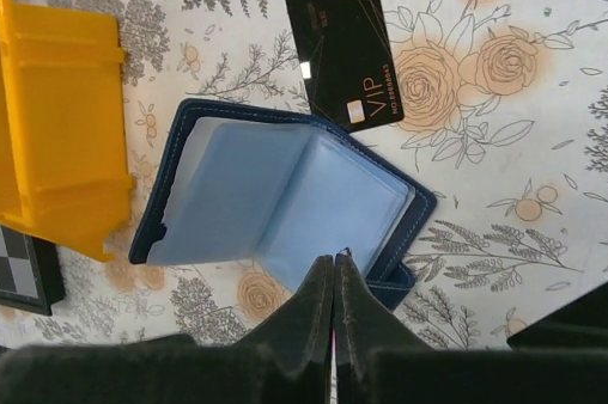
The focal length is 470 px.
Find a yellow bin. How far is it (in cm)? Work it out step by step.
Position in the image: (42, 170)
Opposite edges: (44, 6), (44, 238)
Span in the image = 238 - 6 = 232 px
Physical span ≈ 13.9 cm
Distance = focal length × physical span / span in the image = 470 × 13.9 / 232 = 28.2 cm
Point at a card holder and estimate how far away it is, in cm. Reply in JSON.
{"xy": [271, 187], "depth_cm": 26.4}
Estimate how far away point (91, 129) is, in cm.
31.3
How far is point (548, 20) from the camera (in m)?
0.20
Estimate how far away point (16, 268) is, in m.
0.42
